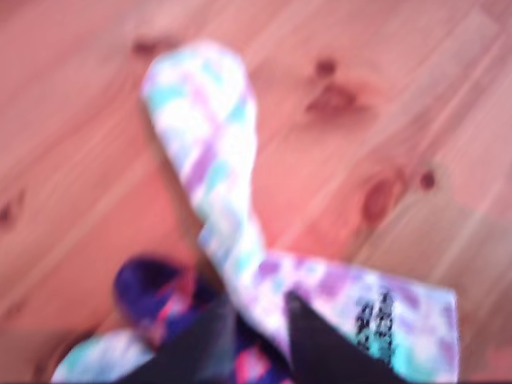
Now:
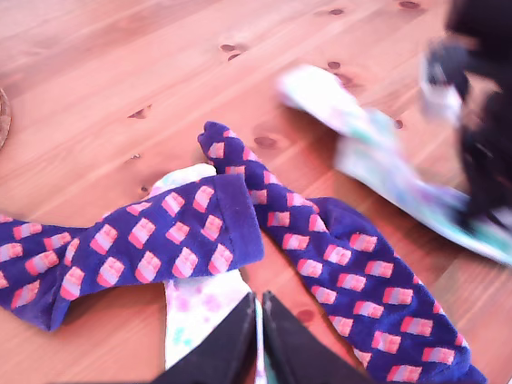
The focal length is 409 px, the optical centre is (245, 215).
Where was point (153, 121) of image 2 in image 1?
[31, 228]
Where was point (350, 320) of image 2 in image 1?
out of view
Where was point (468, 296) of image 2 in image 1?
out of view
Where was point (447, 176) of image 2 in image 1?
[497, 274]
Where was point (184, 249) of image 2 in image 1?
out of view
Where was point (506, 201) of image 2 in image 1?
out of view
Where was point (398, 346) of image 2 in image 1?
out of view
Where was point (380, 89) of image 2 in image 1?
[400, 111]
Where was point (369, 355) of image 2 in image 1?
out of view
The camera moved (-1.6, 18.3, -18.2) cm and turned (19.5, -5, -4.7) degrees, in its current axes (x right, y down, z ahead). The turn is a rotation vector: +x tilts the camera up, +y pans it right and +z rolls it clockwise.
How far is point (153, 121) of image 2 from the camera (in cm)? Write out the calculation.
Same point in image 1: (31, 228)
Lens distortion: small
Corrected for the turn = (31, 228) rotated by (-19.5, 5, 4.7) degrees = (57, 354)
Shift in y = 354 − 121 = 233 px
Pixels from centre = 354 − 215 = 139 px
Depth = (focal length × move down − pixels from centre × move ahead) / shift = (409 × 18.3 − 139 × (-18.2)) / 233 = (7484.7 − (-2529.8)) / 233 = 10014.5 / 233 = 43.0 cm
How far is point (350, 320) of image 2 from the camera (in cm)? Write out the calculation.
Same point in image 1: out of view, so can't triangulate
Estimated depth ≈ 32.1 cm
